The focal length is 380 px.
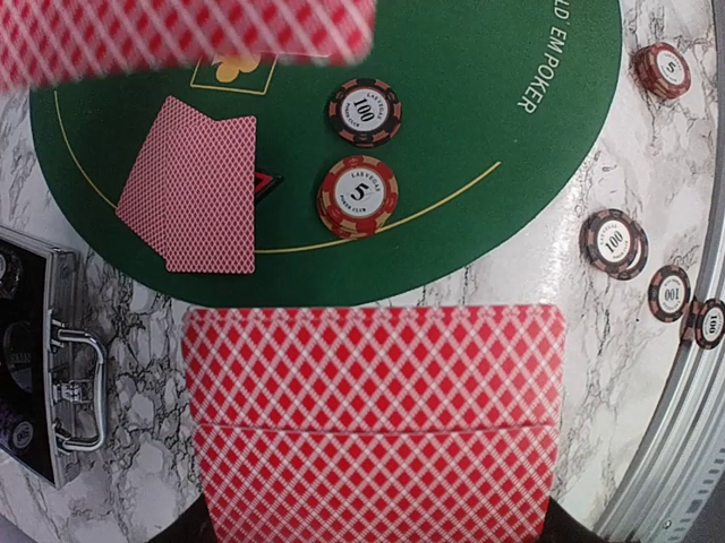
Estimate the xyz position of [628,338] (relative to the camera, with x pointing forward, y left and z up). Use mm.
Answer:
(212, -171, -39)

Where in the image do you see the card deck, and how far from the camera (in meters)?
[373, 420], 0.056 meters

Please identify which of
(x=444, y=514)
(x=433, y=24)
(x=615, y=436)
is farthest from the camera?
(x=615, y=436)

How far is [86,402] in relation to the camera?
23.8 centimetres

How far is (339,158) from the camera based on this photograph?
0.685 feet

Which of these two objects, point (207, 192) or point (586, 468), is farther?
point (586, 468)

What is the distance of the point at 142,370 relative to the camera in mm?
232

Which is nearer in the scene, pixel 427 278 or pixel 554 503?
pixel 554 503

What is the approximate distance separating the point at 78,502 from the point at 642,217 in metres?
0.531

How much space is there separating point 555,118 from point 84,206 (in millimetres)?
323

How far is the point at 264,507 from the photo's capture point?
0.058 meters

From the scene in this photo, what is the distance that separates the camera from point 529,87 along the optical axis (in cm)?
19.8

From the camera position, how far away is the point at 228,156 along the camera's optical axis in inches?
7.74

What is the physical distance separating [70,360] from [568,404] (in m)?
0.365

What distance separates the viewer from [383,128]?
19.9 cm

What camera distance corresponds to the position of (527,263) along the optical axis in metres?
0.211

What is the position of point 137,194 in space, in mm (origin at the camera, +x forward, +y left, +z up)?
(213, 151, 55)

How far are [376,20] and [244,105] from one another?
9.7 centimetres
